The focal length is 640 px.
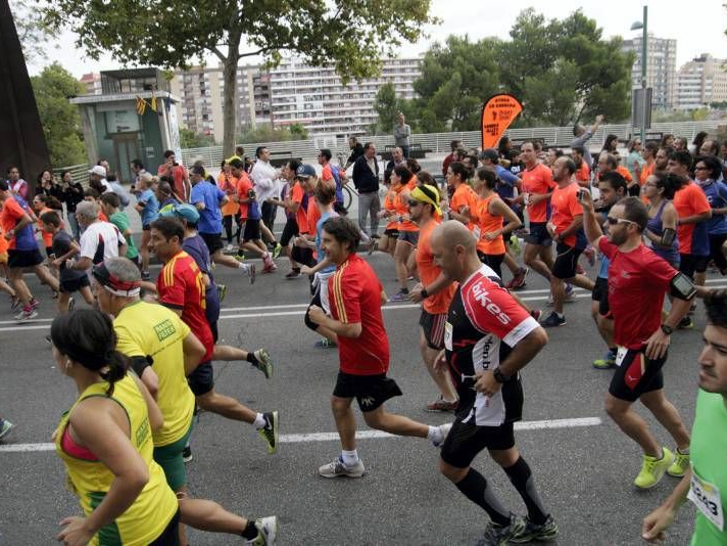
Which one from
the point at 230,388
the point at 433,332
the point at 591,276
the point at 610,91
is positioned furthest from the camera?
the point at 610,91

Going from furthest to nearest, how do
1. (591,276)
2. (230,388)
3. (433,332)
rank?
(591,276) > (230,388) > (433,332)

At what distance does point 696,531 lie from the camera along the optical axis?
2191 millimetres

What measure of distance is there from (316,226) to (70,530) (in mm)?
6518

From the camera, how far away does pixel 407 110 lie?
189ft

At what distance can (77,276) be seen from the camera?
7.80m

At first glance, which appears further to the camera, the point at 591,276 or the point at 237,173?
the point at 237,173

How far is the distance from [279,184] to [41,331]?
6.14 metres

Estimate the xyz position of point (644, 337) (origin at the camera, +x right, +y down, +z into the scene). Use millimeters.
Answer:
(1753, 404, 3987)

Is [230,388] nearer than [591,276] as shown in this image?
Yes

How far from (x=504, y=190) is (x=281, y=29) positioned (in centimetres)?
1422

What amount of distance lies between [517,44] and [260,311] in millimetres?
57243

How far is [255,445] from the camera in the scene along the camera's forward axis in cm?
496

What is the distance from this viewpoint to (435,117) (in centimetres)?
5582

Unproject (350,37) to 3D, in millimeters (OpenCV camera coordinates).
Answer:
(-468, -8620, 23421)

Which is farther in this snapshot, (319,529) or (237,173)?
(237,173)

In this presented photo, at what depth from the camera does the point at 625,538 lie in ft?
11.7

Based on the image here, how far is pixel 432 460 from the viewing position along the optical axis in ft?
14.9

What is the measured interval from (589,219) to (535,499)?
2439 mm

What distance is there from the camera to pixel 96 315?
8.05 feet

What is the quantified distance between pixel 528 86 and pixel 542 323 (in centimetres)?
5346

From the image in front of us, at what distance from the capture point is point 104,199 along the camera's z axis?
842 centimetres

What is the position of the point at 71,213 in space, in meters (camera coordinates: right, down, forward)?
(-6.24, -1.28, 13.68)
